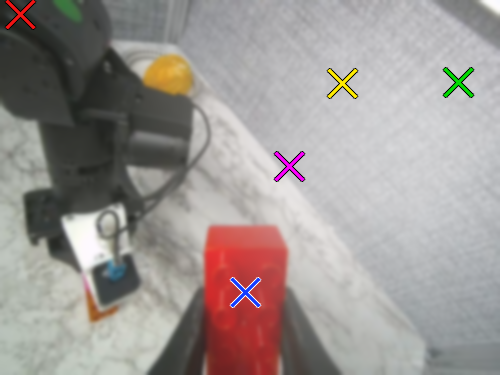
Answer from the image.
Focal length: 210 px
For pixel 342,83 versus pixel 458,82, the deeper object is pixel 342,83.
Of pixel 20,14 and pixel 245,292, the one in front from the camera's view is pixel 245,292.
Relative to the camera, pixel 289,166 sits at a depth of 25 inches.
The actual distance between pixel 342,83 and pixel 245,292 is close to 21 inches.
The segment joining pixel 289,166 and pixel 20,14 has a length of 23 inches.
